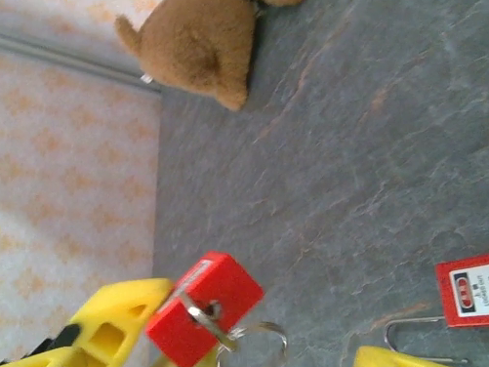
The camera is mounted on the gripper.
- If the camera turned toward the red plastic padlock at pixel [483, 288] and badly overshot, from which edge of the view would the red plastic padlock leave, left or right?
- Left
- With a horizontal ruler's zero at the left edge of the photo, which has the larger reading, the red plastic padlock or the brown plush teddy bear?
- The red plastic padlock
